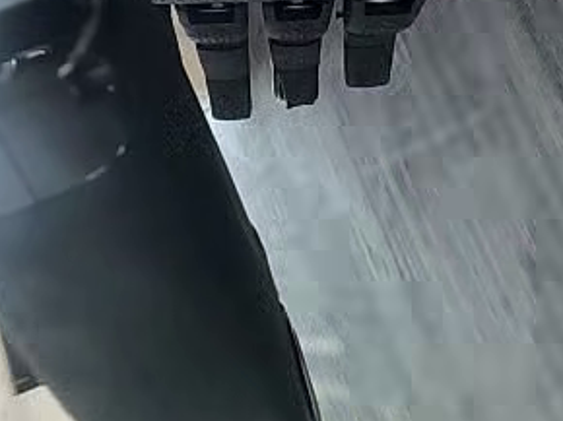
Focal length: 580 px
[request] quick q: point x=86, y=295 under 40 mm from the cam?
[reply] no
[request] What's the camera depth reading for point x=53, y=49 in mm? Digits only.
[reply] 62
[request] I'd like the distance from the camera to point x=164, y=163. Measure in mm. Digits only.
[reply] 75
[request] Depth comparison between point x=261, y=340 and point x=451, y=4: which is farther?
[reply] point x=451, y=4
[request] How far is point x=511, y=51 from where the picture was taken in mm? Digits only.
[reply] 873
